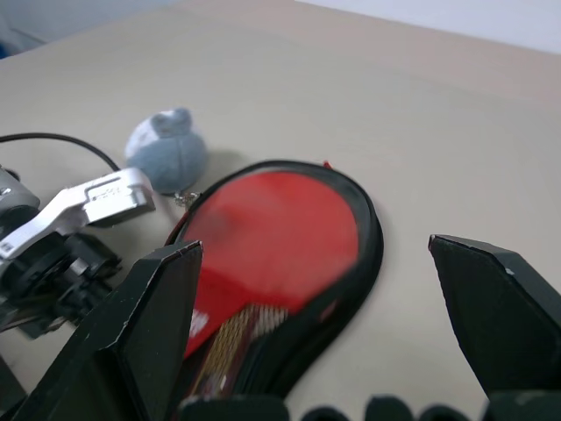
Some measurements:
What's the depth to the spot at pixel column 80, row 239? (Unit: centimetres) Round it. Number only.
24

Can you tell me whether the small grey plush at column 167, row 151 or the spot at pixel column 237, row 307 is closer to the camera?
spot at pixel column 237, row 307

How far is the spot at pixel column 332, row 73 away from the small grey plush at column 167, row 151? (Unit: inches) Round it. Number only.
12

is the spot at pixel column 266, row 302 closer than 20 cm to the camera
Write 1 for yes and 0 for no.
0

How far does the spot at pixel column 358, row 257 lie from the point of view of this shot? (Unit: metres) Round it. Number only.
0.29

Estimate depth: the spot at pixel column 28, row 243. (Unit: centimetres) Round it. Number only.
22

